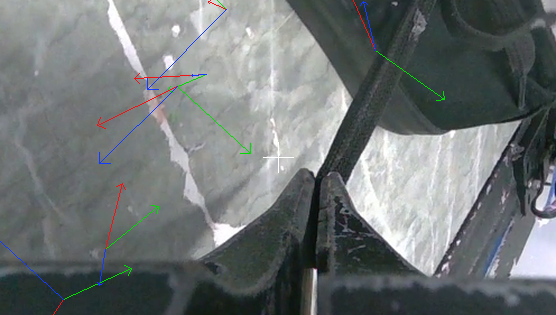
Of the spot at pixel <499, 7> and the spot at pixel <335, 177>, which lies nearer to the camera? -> The spot at pixel <335, 177>.
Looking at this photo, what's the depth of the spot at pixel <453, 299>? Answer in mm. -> Around 33 mm.
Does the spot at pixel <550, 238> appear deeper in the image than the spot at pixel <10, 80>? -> Yes.
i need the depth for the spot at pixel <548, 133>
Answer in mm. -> Around 421 mm.
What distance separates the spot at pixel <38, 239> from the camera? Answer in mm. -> Around 117 mm.
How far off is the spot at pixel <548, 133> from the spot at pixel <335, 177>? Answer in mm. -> Around 371 mm.
